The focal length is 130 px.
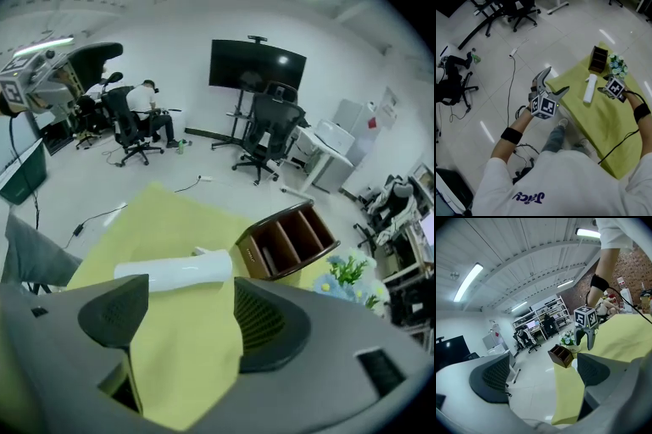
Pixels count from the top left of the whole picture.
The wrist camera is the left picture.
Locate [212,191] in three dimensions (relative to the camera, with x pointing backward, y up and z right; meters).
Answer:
(-1.466, 0.297, -0.050)

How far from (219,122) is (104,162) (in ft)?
7.05

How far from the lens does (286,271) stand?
192 mm

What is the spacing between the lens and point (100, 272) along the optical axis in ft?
0.61

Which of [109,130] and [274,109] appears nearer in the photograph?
[274,109]

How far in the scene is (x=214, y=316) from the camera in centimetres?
20.1

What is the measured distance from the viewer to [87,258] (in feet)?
0.61

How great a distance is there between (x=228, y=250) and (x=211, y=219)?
8.8 centimetres

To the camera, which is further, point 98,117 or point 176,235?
point 98,117

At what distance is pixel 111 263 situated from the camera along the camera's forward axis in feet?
0.66

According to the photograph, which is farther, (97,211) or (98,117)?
(98,117)

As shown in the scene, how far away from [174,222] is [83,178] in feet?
6.97

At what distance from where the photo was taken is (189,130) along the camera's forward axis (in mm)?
2271

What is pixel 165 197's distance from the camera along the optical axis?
33.9cm

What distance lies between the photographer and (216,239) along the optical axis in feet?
0.97

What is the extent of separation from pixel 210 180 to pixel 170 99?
6.395ft

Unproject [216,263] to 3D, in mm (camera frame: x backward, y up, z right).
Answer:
(-214, -80, 1)
